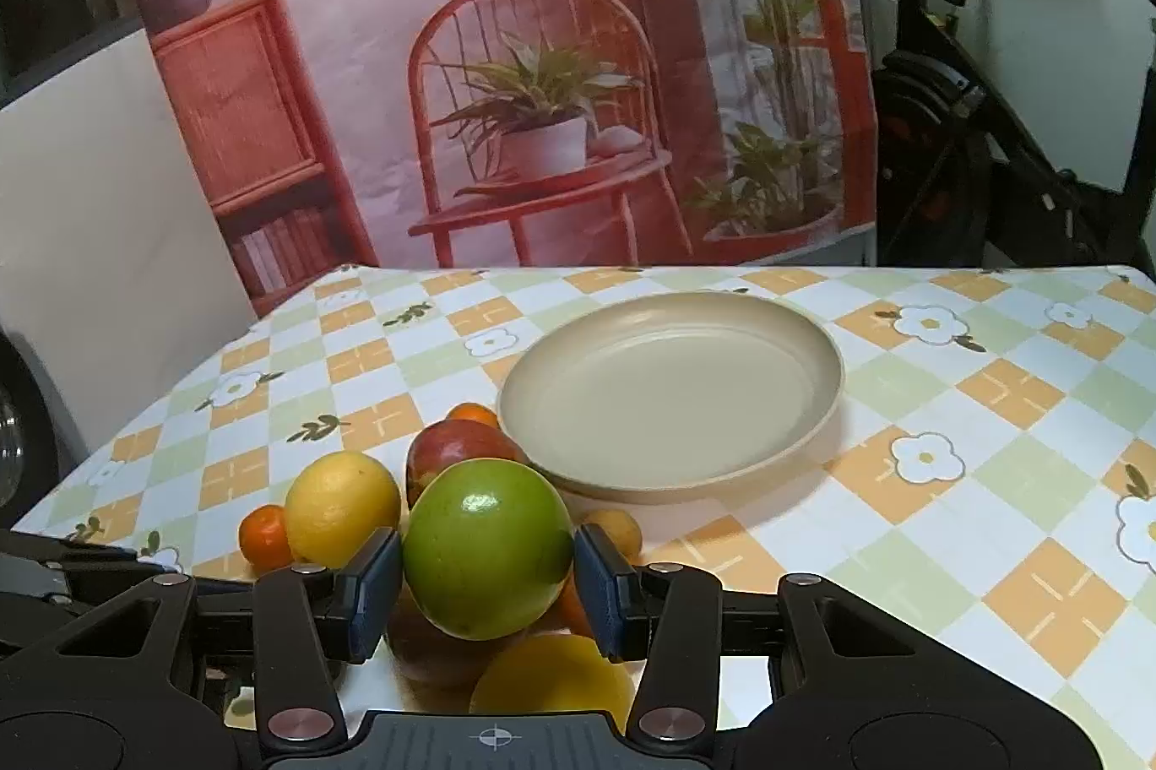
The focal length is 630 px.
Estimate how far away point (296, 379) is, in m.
0.522
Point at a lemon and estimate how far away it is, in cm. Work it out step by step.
Position in the image: (340, 496)
Opposite edges: (289, 542), (387, 470)
Size in the image = sqrt((387 - 289)**2 + (542 - 470)**2) = 122 px
Real size ~ 6.0 cm
Depth = focal length * real size / size in the image = 630 * 6.0 / 122 = 31.0 cm
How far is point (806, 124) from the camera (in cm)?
101.6
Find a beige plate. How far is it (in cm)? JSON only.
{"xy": [664, 398], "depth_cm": 35.8}
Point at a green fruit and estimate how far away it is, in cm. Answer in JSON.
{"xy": [491, 531], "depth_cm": 13.5}
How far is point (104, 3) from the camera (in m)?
1.204
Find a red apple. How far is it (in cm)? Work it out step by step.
Position in the image: (443, 443)
Opposite edges: (405, 471), (503, 435)
Size in the image = sqrt((503 - 405)**2 + (471 - 435)**2) = 104 px
Real size ~ 4.8 cm
Depth = focal length * real size / size in the image = 630 * 4.8 / 104 = 29.1 cm
